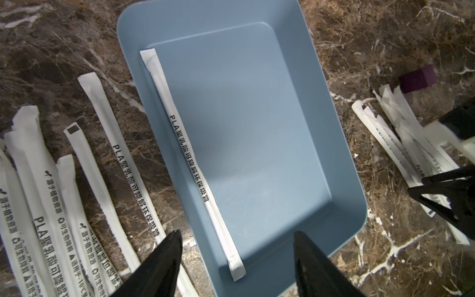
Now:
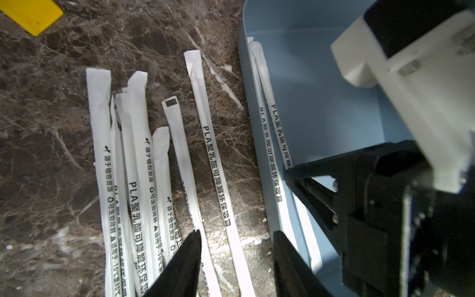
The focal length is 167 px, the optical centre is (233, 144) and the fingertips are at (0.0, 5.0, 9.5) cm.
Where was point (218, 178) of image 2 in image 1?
[137, 193]
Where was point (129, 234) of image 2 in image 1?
[44, 269]
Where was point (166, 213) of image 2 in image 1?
[82, 239]
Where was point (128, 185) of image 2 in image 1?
[33, 221]
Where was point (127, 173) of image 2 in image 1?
[30, 209]
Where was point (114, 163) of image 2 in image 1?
[11, 203]
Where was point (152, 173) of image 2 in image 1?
[60, 204]
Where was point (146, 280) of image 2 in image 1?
out of view
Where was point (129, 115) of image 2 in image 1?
[23, 152]
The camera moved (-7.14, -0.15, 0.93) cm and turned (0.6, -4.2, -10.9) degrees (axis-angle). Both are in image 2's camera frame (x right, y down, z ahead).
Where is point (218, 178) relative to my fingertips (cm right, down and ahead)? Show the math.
Match in image 1: (137, 193)
Lens distortion: small
With the camera's turn undone = (137, 193) rotated by (-0.6, 4.2, 10.9) degrees = (145, 176)
Shift in x = 145 - 218 = -73 px
Pixels from centre = 145 - 233 = -88 px
Depth = (focal length * move right - pixels from centre * move ahead) / shift = (167 * (-7.14) - (-88) * 0.93) / (-73) = (-1192.38 - (-81.84)) / (-73) = -1110.54 / (-73) = 15.2 cm
Right of the camera = (x - centre x) * depth / focal length = (218 - 233) * 15.2 / 167 = -1.4 cm
Down from the camera = (y - centre y) * depth / focal length = (178 - 144) * 15.2 / 167 = 3.1 cm
Offset = (right, down, depth) - fingertips = (-1.4, 3.1, 15.2) - (0.0, 5.0, 9.5) = (-1.4, -1.9, 5.7) cm
Is that point where the fingertips would close? no
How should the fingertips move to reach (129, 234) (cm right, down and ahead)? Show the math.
Match in image 1: (44, 269)
Lens distortion: small
With the camera's turn undone = (44, 269) rotated by (-0.6, 4.2, 10.9) degrees = (51, 227)
Shift in x = 51 - 129 = -78 px
Pixels from centre = 51 - 233 = -182 px
Depth = (focal length * move right - pixels from centre * move ahead) / shift = (167 * (-7.14) - (-182) * 0.93) / (-78) = (-1192.38 - (-169.26)) / (-78) = -1023.12 / (-78) = 13.1 cm
Right of the camera ≈ -8.2 cm
Down from the camera ≈ 6.7 cm
Offset = (right, down, depth) - fingertips = (-8.2, 6.7, 13.1) - (0.0, 5.0, 9.5) = (-8.2, 1.7, 3.6) cm
Is that point where the fingertips would close? no
